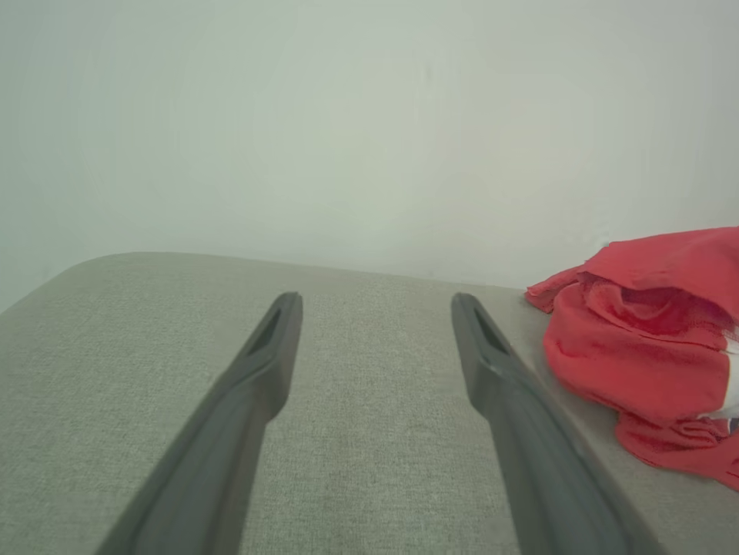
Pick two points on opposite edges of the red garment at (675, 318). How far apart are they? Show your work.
Actual size ≈ 17.4 cm
Edge pixels: (663, 235), (699, 473)
Size in the image = √((699 - 663)² + (473 - 235)²) = 241 px
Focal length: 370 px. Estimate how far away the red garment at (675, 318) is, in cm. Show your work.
Distance = focal length · actual size / size in the image = 370 · 17.4 / 241 = 26.7 cm
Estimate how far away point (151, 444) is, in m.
0.22
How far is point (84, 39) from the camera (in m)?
0.48
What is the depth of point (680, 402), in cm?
23.4
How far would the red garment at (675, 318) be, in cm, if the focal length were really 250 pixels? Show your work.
Distance = focal length · actual size / size in the image = 250 · 17.4 / 241 = 18.0 cm
